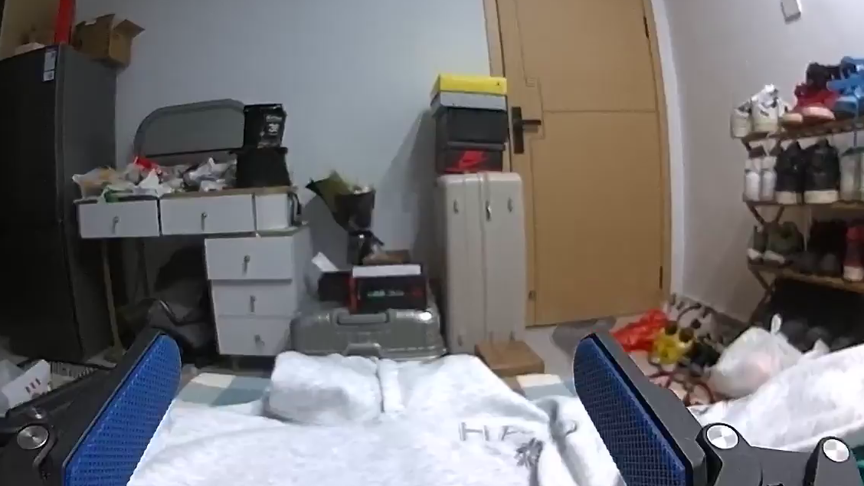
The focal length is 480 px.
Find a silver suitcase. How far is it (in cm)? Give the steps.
Location: (397, 334)
Opposite edges: (290, 334), (440, 331)
Size in pixels = √((440 - 290)² + (334 - 331)²) = 150 px
Real size ≈ 44.9 cm
Distance from the camera = focal length × real size / size in pixels = 480 × 44.9 / 150 = 143.7 cm
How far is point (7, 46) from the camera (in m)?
1.653
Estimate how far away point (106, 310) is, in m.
1.783
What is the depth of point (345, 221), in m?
1.811
